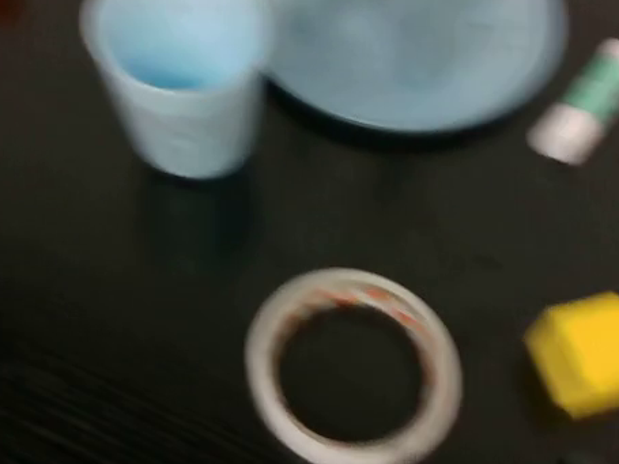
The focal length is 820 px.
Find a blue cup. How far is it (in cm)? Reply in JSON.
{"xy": [174, 27], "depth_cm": 43.8}
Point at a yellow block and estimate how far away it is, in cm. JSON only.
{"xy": [592, 350], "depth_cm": 39.6}
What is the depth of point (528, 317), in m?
0.447
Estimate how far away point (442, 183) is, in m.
0.481
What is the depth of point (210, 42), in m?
0.445
